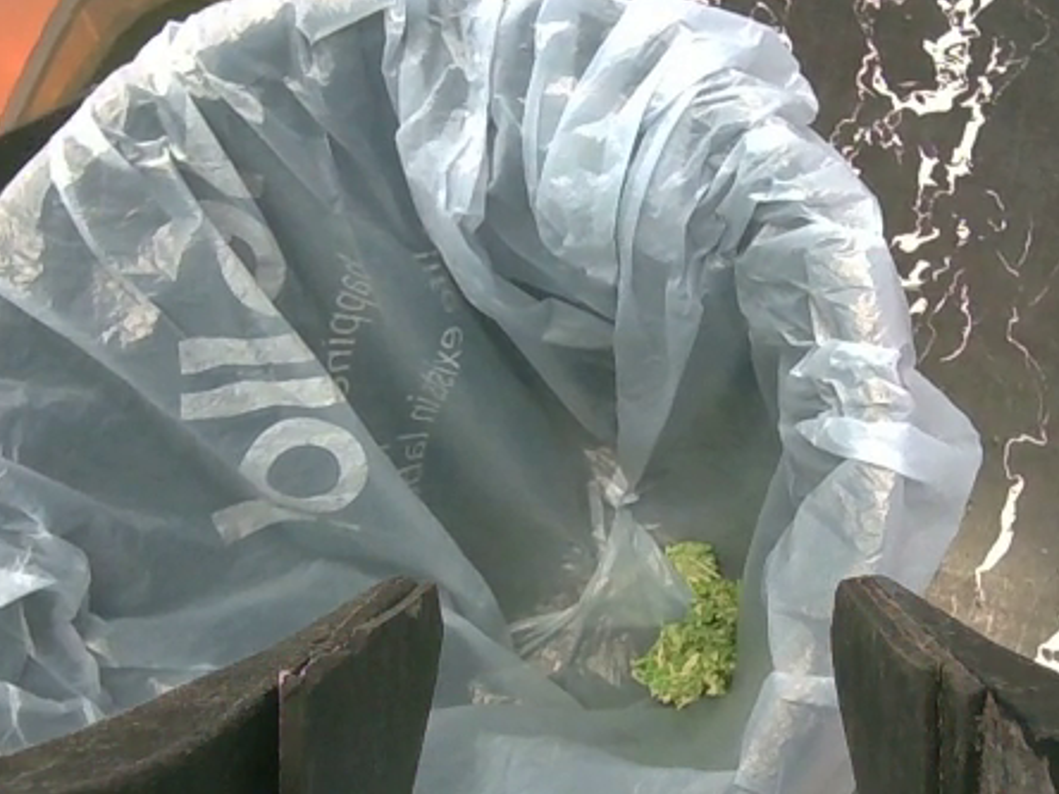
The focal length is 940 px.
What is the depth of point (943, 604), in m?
0.44
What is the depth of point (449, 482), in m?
0.38
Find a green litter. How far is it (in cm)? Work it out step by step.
Pixel: (688, 666)
Edge pixels: (672, 706), (715, 560)
Size in the image = √((715 − 672)² + (706 − 560)²) = 152 px
Actual size ≈ 7.0 cm
Distance = focal length × actual size ÷ size in the image = 940 × 7.0 ÷ 152 = 43.3 cm
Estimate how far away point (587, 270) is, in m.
0.25
